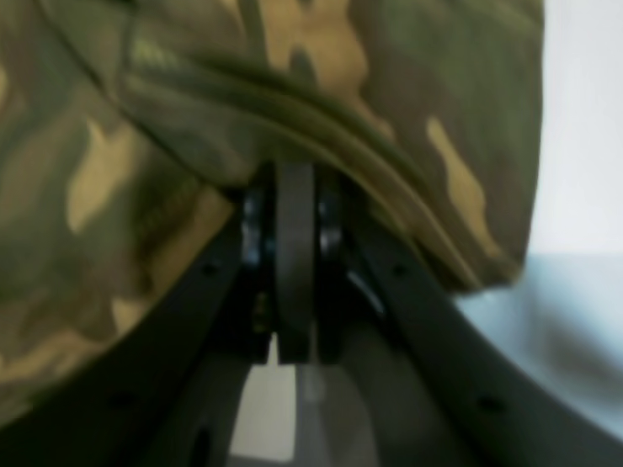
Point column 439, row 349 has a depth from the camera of 6.6 cm.
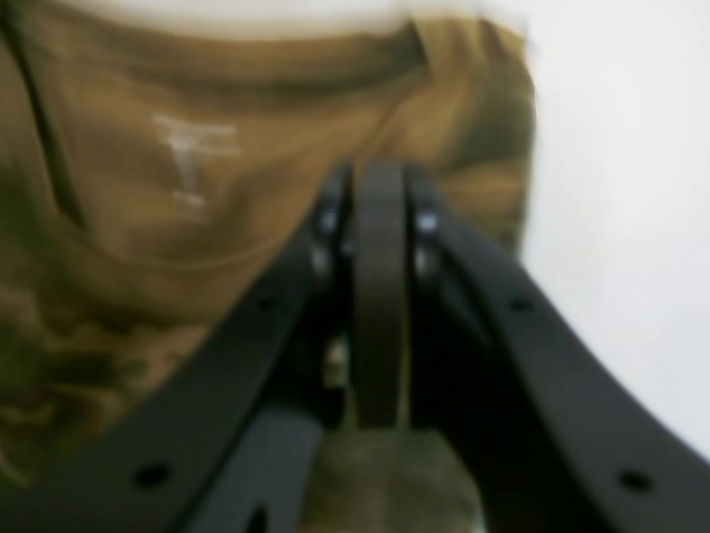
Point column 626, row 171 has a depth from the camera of 19.1 cm.
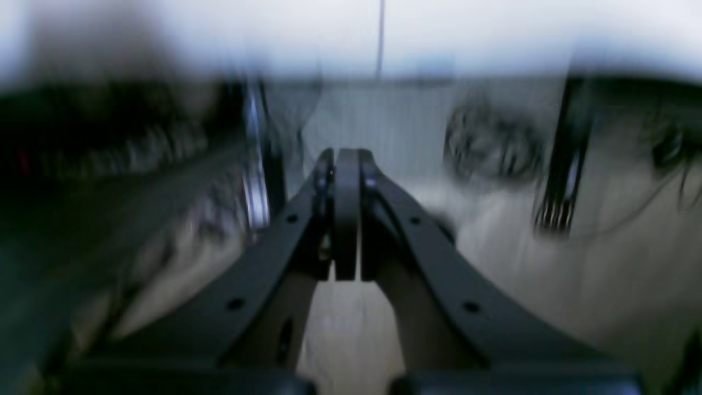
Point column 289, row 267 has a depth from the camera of 6.8 cm.
